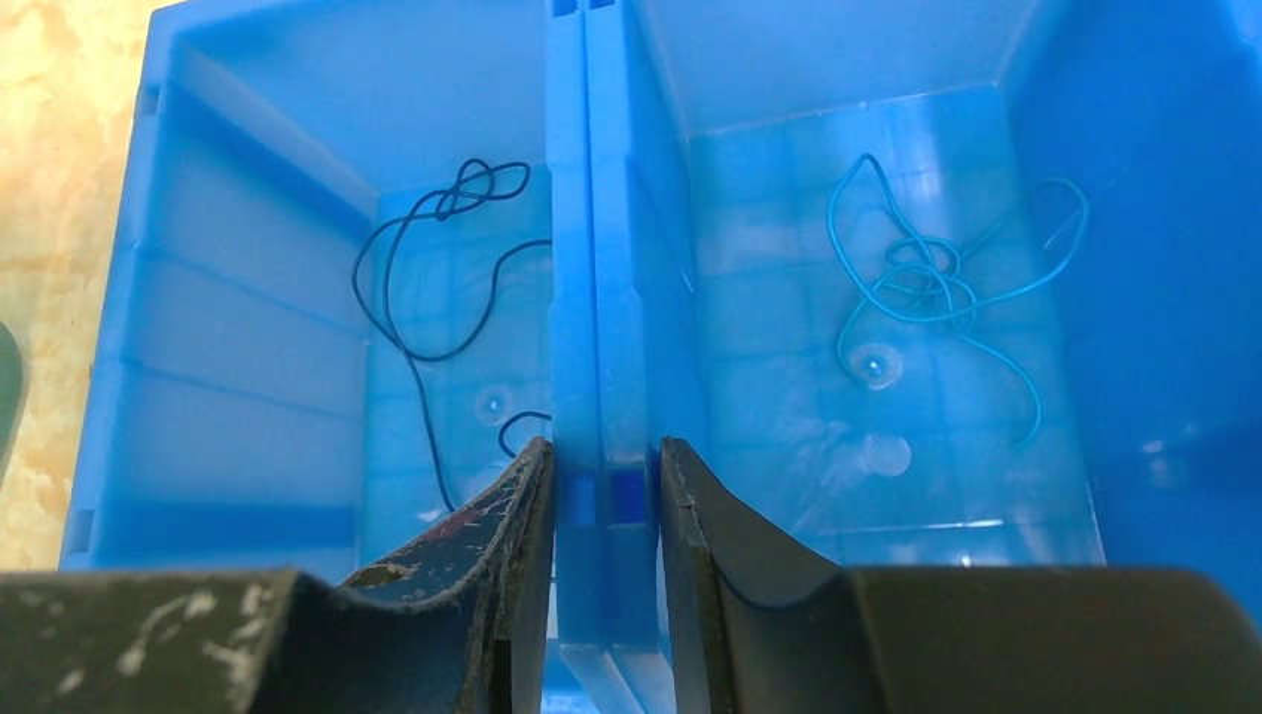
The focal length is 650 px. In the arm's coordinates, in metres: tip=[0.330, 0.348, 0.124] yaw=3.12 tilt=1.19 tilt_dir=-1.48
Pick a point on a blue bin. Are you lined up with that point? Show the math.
Blue bin: pixel (1027, 430)
Where the gripper would land if it went straight down: (614, 450)
Error right in the image ≈ 0.119 m
Error up in the image ≈ 0.019 m
Image right, in the arm's axes = (cos(yaw), sin(yaw)) = (cos(3.12), sin(3.12)) = (-1.000, 0.022)
Image up, in the arm's axes = (-sin(yaw), cos(yaw)) = (-0.022, -1.000)
Move = error right × image right + error up × image up = 0.119 × (-1.000, 0.022) + 0.019 × (-0.022, -1.000) = (-0.119, -0.016) m
New position = tip + move = (0.330, 0.348) + (-0.119, -0.016) = (0.211, 0.332) m
Distance to move = √((-0.119)² + (-0.016)²) = 0.120 m
Lined up (within 0.02 m)? 0.120 ≥ 0.02, so no
